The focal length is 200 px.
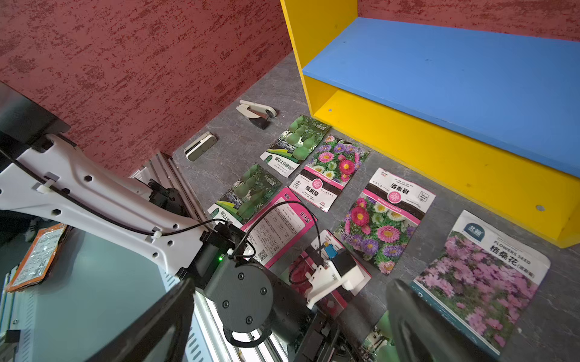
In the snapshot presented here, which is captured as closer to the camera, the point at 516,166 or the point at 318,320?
the point at 318,320

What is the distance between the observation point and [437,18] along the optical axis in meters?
0.496

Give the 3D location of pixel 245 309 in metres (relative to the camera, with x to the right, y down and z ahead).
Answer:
(-0.043, 0.131, 0.216)

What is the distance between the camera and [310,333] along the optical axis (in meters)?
0.242

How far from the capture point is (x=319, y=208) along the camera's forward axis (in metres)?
0.439

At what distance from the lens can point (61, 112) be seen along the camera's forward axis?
0.533 meters

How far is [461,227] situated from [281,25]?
84.3 centimetres

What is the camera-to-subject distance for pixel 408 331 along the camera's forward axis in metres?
0.078

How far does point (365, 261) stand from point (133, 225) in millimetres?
350

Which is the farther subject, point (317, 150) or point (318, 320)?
point (317, 150)

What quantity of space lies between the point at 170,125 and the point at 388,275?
2.510ft

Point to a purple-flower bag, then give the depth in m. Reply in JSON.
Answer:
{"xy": [480, 282], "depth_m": 0.298}

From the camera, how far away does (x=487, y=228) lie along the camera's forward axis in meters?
0.325

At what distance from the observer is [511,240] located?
31.0cm

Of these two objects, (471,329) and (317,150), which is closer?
(471,329)

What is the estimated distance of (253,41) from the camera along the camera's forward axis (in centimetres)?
75.9

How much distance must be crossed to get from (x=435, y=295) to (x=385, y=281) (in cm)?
6.7

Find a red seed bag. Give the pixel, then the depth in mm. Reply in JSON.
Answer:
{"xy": [300, 272], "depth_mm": 386}

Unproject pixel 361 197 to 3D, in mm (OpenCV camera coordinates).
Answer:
(157, 39, 420)
